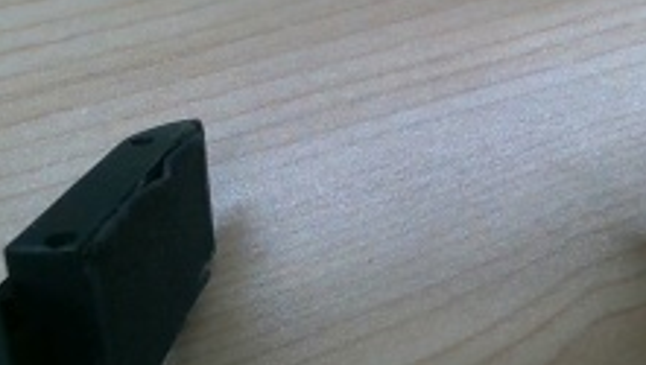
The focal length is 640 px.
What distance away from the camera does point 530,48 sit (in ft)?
0.392

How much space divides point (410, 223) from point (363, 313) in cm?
1.7

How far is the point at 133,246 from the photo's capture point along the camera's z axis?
72mm

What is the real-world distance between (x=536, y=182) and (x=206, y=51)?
2.65 inches

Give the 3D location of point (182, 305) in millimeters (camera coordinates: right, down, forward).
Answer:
(-18, 15, 85)

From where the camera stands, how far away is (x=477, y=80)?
11.8cm

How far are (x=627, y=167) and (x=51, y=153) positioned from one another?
103 millimetres

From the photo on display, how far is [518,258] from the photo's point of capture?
0.104m

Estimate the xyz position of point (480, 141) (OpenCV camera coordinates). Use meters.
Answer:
(0.029, -0.007, 0.112)

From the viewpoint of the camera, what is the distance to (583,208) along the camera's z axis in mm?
106

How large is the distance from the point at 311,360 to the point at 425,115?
47 millimetres

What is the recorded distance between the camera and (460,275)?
0.339ft

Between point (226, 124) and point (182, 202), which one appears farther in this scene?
point (226, 124)

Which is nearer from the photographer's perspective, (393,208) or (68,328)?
(68,328)

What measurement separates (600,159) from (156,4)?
3.62 inches

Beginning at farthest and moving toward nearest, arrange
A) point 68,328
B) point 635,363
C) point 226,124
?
point 226,124 → point 635,363 → point 68,328

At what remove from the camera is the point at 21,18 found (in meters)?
0.132

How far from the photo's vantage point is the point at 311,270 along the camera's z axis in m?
0.106

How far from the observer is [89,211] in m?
0.070

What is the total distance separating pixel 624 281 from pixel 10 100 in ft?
0.375

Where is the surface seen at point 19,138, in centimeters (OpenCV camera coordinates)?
(-5.5, -0.8, 12.0)

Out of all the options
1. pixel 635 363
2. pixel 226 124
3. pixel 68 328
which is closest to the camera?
pixel 68 328
